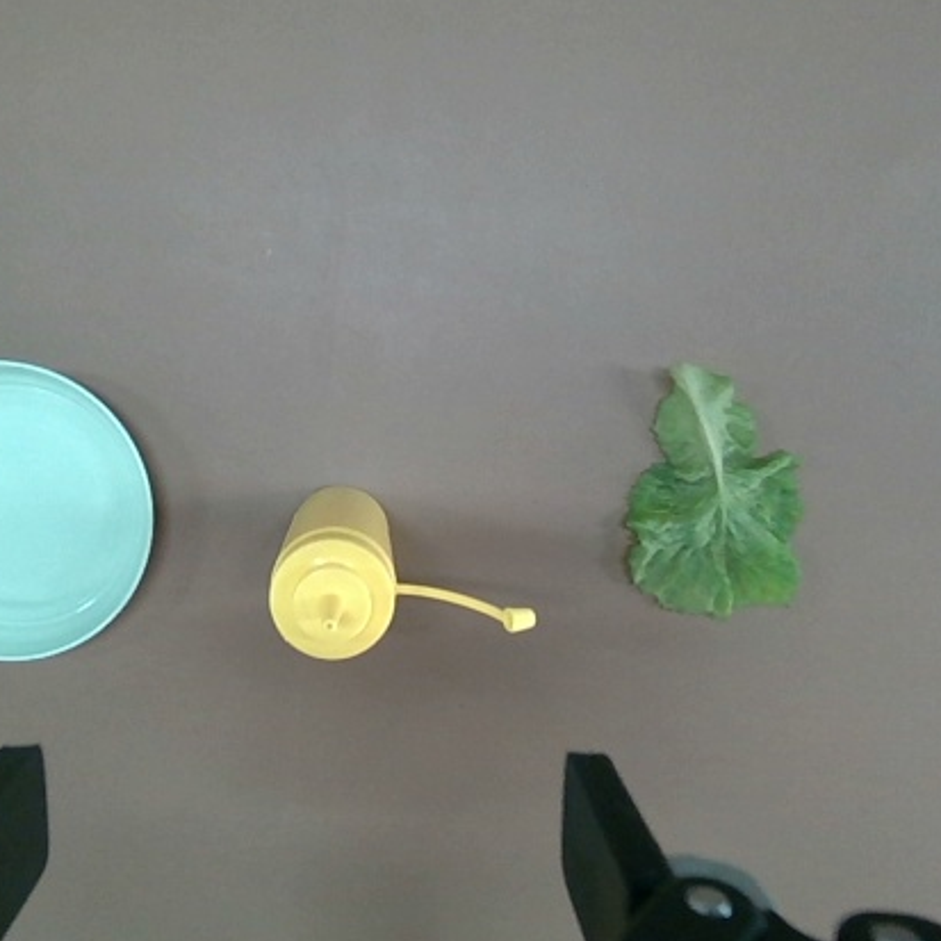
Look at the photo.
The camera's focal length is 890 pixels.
If the green lettuce leaf were nudged slightly rightward in the image, would it get farther sideways from the yellow squeeze bottle at (333, 579)?
Yes
If the camera were centred on the green lettuce leaf and should pan to centre the yellow squeeze bottle at (333, 579), which pan direction would be an error, left or right?
Right
